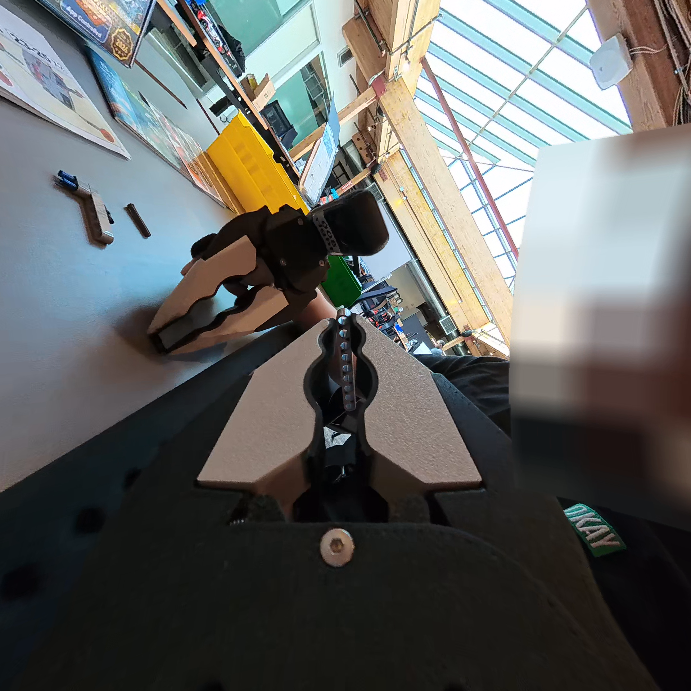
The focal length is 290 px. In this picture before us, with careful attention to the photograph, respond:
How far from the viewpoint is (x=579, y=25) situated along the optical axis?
3.966 meters

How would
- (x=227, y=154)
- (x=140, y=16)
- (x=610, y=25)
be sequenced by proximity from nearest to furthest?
(x=140, y=16)
(x=227, y=154)
(x=610, y=25)

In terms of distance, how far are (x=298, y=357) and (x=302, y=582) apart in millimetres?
67

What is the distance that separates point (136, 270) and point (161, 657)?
0.837 ft

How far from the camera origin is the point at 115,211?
242mm

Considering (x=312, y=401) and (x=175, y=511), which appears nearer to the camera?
(x=175, y=511)

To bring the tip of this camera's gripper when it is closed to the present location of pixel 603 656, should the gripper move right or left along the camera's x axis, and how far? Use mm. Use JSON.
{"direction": "right", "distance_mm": 38}

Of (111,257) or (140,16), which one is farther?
(140,16)

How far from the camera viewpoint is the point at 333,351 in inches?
5.15

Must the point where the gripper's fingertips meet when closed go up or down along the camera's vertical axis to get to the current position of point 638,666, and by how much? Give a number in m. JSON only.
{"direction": "down", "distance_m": 0.060}

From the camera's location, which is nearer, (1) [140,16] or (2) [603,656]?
(2) [603,656]

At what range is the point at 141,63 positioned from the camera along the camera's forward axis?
0.517 meters

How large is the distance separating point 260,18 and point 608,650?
7169 millimetres

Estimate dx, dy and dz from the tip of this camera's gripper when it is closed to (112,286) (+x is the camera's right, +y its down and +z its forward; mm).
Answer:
(-159, -26, 45)

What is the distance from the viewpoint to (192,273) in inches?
8.15

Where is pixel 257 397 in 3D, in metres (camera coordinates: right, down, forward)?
(-0.027, 0.016, 0.087)

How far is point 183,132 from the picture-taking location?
0.515 metres

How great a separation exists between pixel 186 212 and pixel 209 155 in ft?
1.055

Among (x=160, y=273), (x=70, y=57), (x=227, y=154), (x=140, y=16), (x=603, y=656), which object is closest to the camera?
(x=603, y=656)

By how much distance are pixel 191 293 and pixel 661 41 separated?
303.5cm

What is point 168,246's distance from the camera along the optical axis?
0.936 feet

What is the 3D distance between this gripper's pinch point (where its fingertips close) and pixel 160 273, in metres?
0.194

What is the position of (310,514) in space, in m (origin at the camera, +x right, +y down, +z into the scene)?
(-0.034, 0.161, 0.276)

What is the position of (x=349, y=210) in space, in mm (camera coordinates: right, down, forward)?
(3, -94, 201)

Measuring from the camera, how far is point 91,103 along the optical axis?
0.968ft

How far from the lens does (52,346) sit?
145 mm

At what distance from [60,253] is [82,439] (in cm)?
12.0
